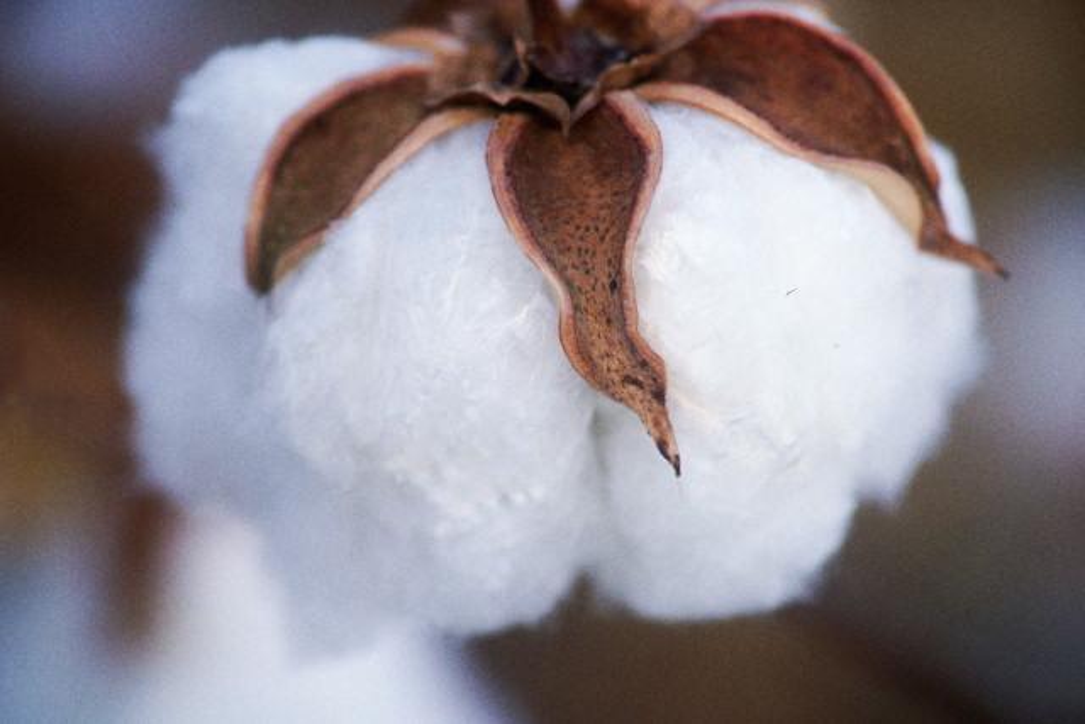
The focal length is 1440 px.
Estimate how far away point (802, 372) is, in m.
0.121
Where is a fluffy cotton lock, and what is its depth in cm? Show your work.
Pixel: (487, 399)
Opposite edges: (127, 345), (955, 399)
Size in the image = √((955 - 127)² + (399 - 345)²) = 830 px
Real size ≈ 7.2 cm
Distance = focal length · real size / size in the image = 1440 · 7.2 / 830 = 12.5 cm
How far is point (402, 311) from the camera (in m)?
0.117
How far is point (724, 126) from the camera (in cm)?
12.3
